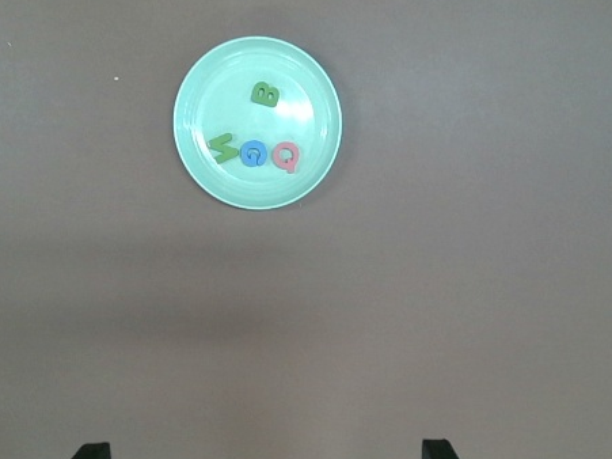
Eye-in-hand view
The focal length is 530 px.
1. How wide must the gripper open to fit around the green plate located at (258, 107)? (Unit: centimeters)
About 19.9 cm, judging by the image.
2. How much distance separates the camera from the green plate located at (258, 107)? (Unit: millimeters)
I'd estimate 635 mm.
